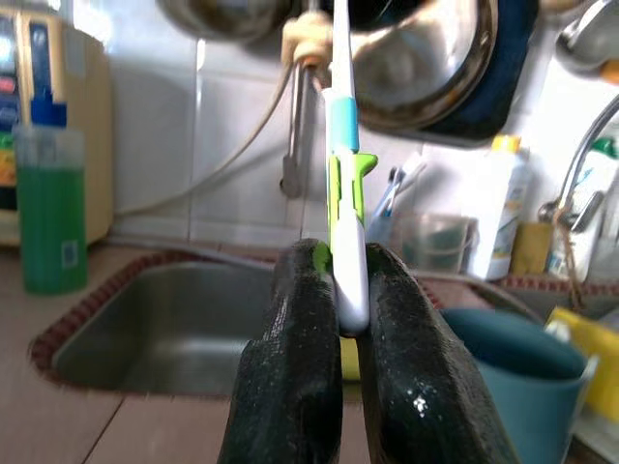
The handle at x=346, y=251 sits 8.3 cm from the camera.
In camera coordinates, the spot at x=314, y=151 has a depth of 63.1 cm.
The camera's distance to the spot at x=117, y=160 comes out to 60.6 cm.
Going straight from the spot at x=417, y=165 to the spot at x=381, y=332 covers 53.6 cm.
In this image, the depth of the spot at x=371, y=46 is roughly 54.3 cm.
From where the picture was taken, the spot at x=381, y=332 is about 6.6 cm away.
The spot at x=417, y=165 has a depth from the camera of 57.1 cm.
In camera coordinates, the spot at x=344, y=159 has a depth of 10.1 cm.
